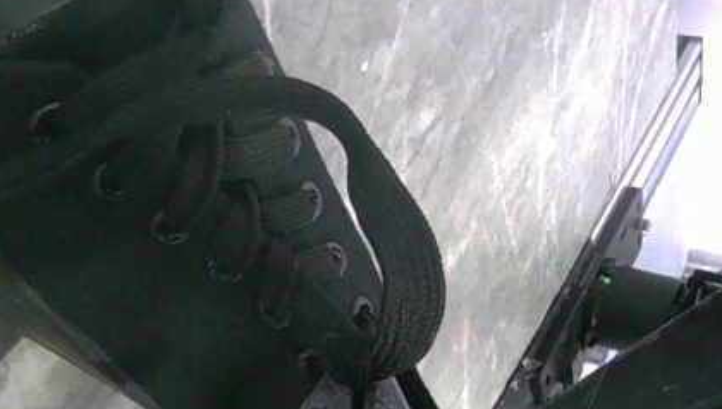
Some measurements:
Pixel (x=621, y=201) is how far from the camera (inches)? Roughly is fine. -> 22 in or so.
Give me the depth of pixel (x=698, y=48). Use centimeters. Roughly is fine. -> Close to 68 cm.
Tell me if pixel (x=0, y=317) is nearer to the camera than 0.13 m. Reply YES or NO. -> NO
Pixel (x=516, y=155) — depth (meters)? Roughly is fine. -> I'd estimate 0.40 m.
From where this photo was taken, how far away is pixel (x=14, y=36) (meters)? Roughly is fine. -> Roughly 0.13 m from the viewpoint.
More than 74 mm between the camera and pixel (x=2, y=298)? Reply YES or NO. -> YES
